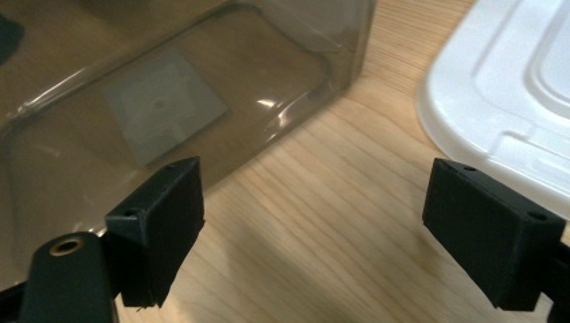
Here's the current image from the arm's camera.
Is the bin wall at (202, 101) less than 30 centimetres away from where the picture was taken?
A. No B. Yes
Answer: B. Yes
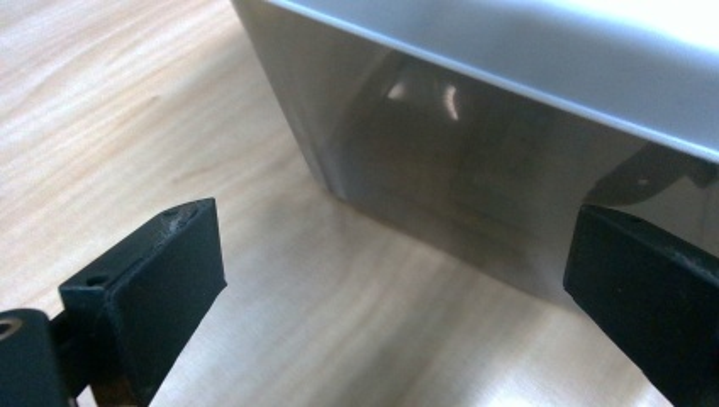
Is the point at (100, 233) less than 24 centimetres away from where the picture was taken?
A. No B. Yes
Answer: B. Yes
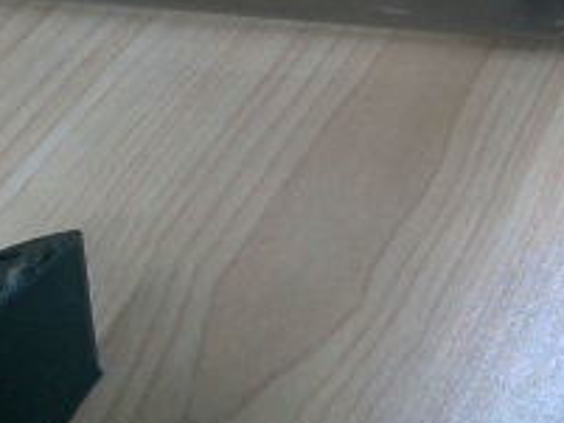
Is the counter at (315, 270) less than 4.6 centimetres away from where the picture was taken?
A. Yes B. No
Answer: B. No
